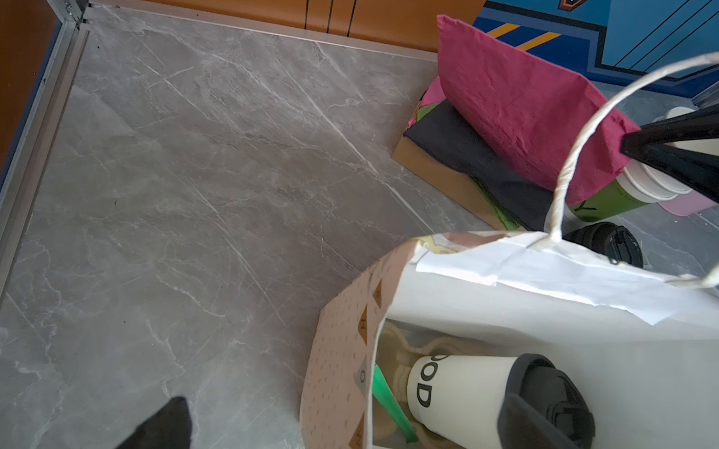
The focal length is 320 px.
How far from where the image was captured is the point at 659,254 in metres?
0.524

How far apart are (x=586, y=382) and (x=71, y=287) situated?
49.1 centimetres

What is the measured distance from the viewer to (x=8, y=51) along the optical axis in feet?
1.210

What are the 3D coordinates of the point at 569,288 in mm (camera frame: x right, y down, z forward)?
(112, 32, 174)

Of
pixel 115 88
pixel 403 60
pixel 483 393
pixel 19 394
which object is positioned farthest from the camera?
pixel 403 60

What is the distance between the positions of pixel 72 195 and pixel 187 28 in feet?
0.891

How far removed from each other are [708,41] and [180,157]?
36.03 inches

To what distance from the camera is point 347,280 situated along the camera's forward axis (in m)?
0.383

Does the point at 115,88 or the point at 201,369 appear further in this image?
the point at 115,88

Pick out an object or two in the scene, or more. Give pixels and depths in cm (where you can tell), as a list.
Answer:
- paper bag (341, 348)
- green straw (389, 406): 29.5 cm
- takeout coffee (462, 395): 25.9 cm

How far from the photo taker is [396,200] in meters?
0.439

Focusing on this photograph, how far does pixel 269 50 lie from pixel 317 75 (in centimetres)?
8.0

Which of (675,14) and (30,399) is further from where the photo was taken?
(675,14)

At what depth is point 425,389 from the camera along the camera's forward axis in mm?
291

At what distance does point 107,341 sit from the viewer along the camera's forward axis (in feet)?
0.992

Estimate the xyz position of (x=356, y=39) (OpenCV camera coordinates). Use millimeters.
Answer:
(-7, -290, 540)

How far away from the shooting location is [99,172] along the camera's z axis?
1.169 feet

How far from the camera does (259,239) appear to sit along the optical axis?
1.230 feet
